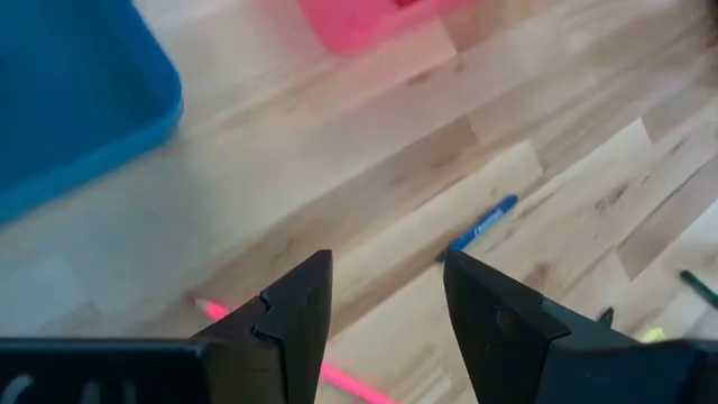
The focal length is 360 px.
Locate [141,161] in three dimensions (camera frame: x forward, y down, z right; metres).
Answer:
(0.212, -0.026, -0.129)

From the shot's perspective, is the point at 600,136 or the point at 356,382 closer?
the point at 356,382

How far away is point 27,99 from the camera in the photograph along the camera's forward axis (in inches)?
7.60

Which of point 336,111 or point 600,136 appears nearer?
point 336,111

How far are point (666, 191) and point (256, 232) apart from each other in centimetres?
41.2

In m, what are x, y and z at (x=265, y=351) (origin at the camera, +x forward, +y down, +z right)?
(0.052, 0.021, -0.014)

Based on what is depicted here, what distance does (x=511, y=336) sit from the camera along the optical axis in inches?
2.74

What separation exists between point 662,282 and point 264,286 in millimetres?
394

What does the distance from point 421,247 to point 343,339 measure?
87 millimetres

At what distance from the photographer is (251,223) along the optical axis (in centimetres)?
23.3

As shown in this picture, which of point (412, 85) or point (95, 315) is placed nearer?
point (95, 315)

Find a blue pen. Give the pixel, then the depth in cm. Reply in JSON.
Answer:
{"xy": [480, 225], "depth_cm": 28.8}

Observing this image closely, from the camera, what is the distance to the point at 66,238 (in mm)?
199

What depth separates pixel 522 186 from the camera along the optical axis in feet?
1.01

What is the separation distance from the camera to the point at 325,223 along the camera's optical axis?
0.818ft

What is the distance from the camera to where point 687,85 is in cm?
39.3

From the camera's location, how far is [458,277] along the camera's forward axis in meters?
0.09

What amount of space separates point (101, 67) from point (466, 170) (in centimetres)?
25.2
